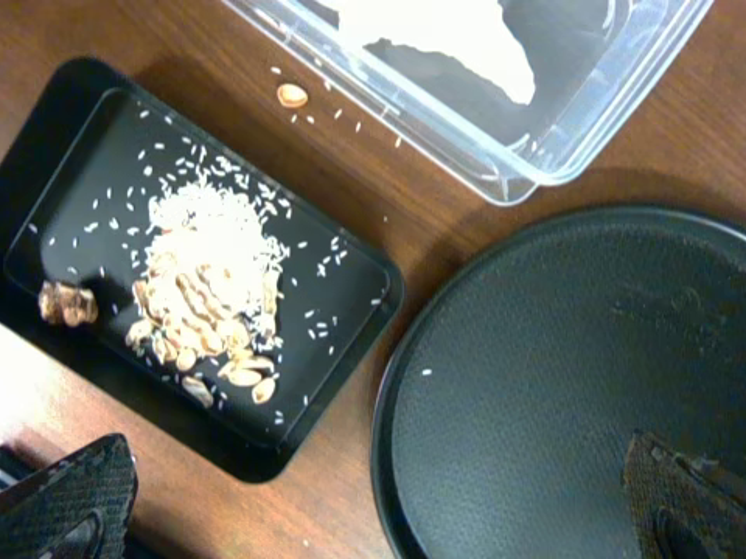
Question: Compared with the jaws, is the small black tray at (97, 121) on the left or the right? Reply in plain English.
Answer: I'd say left.

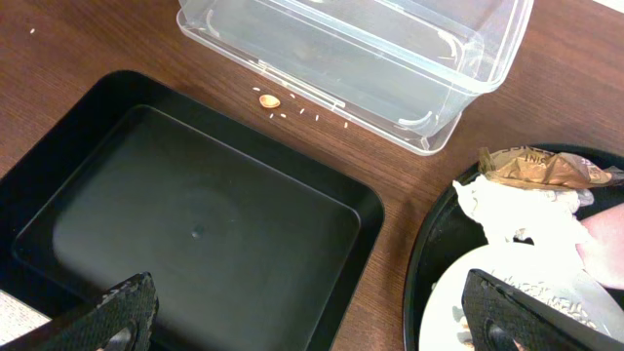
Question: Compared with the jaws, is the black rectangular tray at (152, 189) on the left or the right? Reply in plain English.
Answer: I'd say left.

